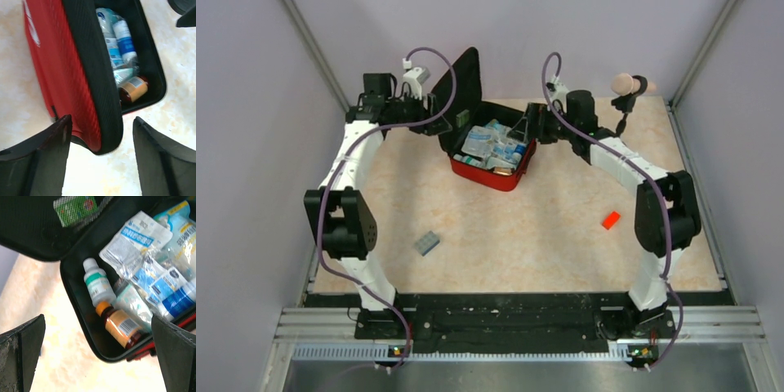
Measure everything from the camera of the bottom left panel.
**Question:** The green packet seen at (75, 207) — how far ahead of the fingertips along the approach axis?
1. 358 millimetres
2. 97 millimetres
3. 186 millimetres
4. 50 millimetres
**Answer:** 3. 186 millimetres

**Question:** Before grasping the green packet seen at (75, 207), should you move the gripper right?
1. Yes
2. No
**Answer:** 2. No

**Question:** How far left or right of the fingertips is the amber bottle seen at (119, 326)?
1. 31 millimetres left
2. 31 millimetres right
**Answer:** 2. 31 millimetres right

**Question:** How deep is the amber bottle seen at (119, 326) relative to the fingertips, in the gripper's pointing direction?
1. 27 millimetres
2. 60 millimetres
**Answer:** 2. 60 millimetres

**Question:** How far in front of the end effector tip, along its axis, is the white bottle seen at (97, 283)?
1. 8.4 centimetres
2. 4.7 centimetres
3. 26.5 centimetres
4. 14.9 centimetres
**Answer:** 4. 14.9 centimetres

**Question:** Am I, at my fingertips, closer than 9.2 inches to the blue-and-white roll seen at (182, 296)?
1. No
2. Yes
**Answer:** 2. Yes

